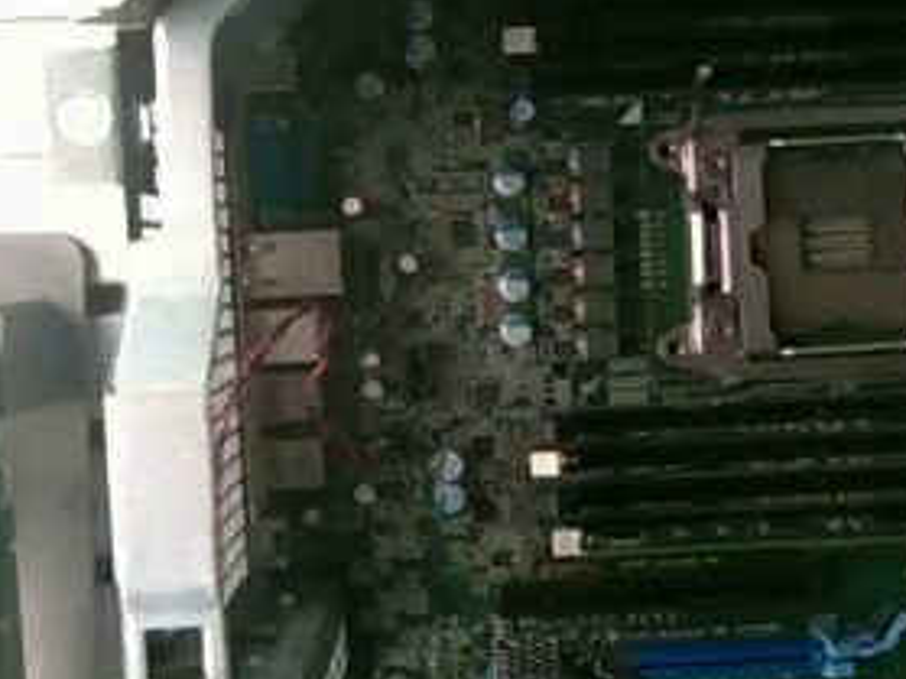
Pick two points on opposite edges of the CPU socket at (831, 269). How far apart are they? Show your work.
Physical span: about 7.5 cm
Edge pixels: (826, 108), (835, 375)
Span in pixels = sqrt((835 - 826)^2 + (375 - 108)^2) = 267 px
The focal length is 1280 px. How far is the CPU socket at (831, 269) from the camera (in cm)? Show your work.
Distance = focal length * physical span / span in pixels = 1280 * 7.5 / 267 = 36.0 cm
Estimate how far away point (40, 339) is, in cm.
35.9
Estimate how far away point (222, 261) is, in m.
0.227
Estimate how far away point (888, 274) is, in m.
0.361
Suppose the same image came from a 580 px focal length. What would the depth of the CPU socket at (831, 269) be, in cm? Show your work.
Distance = focal length * physical span / span in pixels = 580 * 7.5 / 267 = 16.3 cm
